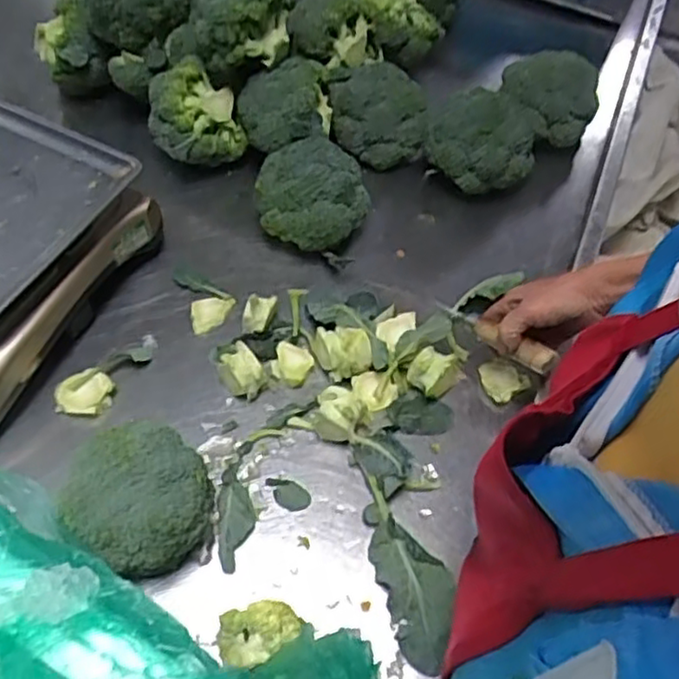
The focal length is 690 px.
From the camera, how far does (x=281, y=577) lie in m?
0.608

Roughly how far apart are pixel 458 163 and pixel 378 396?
0.320 m

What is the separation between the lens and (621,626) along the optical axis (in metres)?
0.207

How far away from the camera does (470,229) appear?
0.862 meters

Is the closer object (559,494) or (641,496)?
(641,496)

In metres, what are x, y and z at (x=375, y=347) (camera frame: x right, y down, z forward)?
(0.036, 0.008, 0.692)

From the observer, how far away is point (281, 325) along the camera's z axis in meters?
0.741

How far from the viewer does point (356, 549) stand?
0.620 metres

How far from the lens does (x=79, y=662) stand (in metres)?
0.309

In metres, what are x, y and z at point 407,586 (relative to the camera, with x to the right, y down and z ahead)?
(0.059, 0.213, 0.596)

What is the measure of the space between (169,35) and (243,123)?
155 mm

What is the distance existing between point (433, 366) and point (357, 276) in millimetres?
165

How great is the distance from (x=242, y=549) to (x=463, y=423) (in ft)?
0.820

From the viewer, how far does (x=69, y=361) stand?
71.0cm

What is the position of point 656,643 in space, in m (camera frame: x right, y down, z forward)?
(0.089, 0.085, 0.194)

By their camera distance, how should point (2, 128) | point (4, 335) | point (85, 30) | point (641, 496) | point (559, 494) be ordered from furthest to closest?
point (85, 30) → point (2, 128) → point (4, 335) → point (559, 494) → point (641, 496)

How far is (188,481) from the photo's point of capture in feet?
1.824

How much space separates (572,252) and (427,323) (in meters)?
0.249

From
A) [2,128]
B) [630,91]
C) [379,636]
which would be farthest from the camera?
[630,91]

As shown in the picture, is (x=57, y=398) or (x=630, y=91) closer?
(x=57, y=398)

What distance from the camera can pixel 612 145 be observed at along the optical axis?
0.885m

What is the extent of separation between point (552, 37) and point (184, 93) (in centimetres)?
60.3

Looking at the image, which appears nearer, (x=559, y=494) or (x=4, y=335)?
(x=559, y=494)
